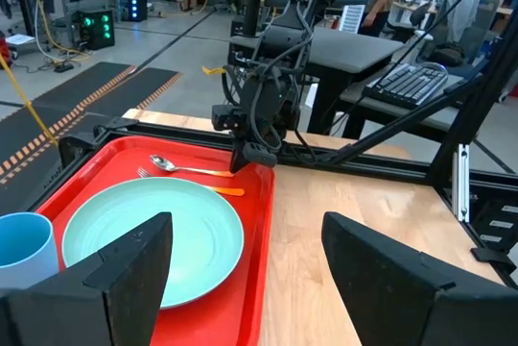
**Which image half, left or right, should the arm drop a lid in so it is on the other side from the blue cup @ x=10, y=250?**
Right.

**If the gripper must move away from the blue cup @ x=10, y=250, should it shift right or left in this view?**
Right.

